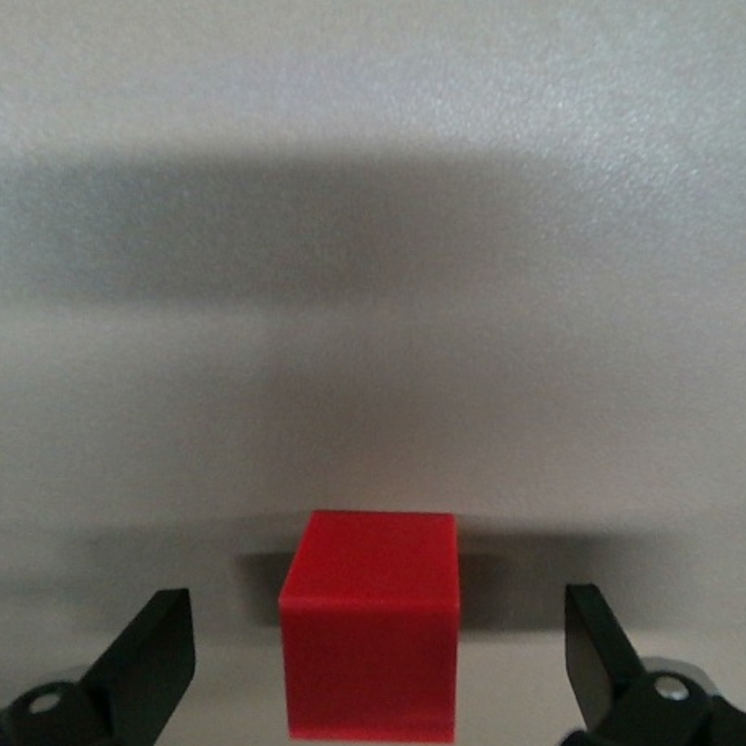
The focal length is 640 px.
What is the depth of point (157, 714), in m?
0.13
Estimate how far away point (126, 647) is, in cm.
12.2
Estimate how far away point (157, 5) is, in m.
0.12
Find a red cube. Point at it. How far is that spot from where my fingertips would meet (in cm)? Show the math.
Where the fingertips would meet: at (379, 597), depth ≈ 16.4 cm
Red cube: at (373, 648), depth ≈ 12.7 cm
Forward = object depth − fingertip depth = 12.7 − 16.4 = -3.7 cm
Right of the fingertips ≈ 0.1 cm
Down from the fingertips ≈ -0.3 cm
Total distance = √(forward² + right² + down²) = √((-3.7)² + 0.1² + (-0.3)²) = 3.7 cm
